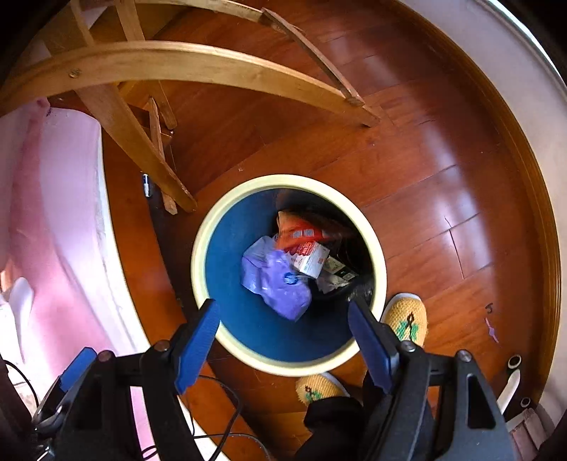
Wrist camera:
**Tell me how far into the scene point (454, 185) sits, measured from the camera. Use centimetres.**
35.4

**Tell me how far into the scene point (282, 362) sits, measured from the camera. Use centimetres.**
24.9

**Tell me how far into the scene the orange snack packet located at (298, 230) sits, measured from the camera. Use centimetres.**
31.4

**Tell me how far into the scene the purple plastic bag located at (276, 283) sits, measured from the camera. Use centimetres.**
33.1

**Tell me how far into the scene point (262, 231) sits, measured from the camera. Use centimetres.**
37.6

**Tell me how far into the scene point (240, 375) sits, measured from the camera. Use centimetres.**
57.1

